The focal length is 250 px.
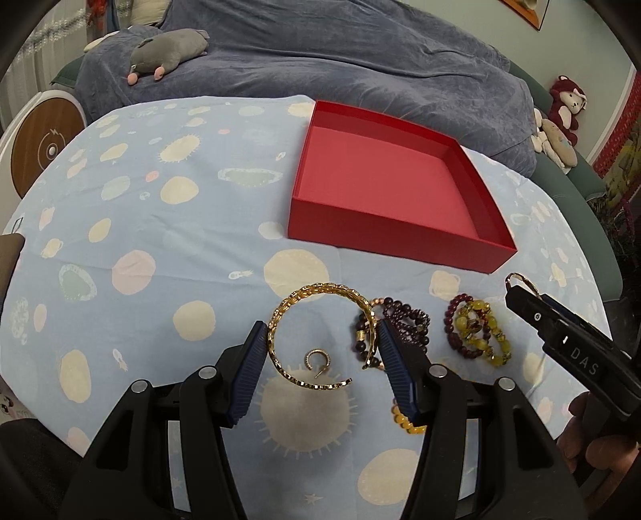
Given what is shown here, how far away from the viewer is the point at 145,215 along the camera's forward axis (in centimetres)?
20.7

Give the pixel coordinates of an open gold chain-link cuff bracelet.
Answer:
(321,294)

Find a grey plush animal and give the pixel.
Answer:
(169, 51)

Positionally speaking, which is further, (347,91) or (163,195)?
(347,91)

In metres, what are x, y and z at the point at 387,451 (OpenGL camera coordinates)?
(0.048, -0.138, -0.134)

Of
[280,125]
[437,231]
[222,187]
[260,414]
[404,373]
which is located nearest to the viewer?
[404,373]

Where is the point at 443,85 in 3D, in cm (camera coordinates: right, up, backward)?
(62.2, 88.9, -90.1)

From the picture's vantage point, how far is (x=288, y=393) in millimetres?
150

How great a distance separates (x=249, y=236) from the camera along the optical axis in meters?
0.21

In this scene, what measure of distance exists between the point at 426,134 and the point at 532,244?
0.27m

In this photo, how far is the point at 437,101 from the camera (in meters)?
0.80

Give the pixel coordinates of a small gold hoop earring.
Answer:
(317, 361)

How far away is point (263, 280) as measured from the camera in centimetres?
19.4

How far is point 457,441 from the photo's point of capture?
0.04m

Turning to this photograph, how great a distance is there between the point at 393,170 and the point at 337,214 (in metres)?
0.18

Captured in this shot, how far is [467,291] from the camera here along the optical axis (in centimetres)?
22.6

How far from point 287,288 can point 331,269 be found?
4.3 cm

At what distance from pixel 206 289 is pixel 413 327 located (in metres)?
0.17

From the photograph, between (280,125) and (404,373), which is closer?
(404,373)

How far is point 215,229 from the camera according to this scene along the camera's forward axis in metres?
0.21

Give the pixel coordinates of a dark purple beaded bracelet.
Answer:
(404, 324)

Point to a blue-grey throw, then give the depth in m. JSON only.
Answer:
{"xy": [321, 53], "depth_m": 0.868}
